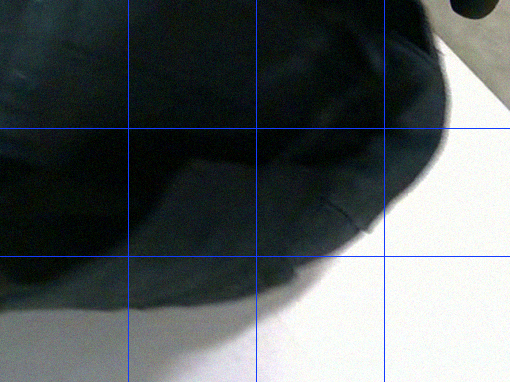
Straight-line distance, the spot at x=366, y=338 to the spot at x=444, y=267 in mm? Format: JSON {"result_mm": 93}
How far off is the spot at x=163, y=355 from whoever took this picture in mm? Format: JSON {"result_mm": 189}
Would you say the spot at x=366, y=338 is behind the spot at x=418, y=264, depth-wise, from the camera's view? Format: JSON {"result": false}
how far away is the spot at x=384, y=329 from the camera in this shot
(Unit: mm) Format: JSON {"result_mm": 261}
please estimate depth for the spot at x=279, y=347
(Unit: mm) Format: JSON {"result_mm": 219}
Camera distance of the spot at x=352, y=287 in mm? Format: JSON {"result_mm": 263}
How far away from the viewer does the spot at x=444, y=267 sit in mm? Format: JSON {"result_mm": 318}
